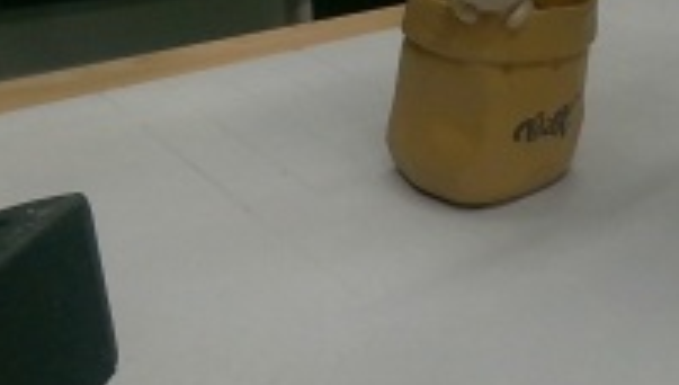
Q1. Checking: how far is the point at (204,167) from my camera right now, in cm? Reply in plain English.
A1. Relative to the camera, the point at (204,167) sits at a depth of 33.3 cm.

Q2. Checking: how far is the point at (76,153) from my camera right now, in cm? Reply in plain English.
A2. Relative to the camera, the point at (76,153) sits at a depth of 34.5 cm.

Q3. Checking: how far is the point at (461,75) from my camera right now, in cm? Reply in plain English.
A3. Relative to the camera, the point at (461,75) sits at a depth of 27.3 cm.

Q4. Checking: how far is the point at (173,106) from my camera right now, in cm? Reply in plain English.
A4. Relative to the camera, the point at (173,106) sits at a depth of 39.4 cm.

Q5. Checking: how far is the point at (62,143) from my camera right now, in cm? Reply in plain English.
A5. Relative to the camera, the point at (62,143) sits at a depth of 35.4 cm.

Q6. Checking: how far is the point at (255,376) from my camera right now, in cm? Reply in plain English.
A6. Relative to the camera, the point at (255,376) sits at a depth of 21.4 cm.

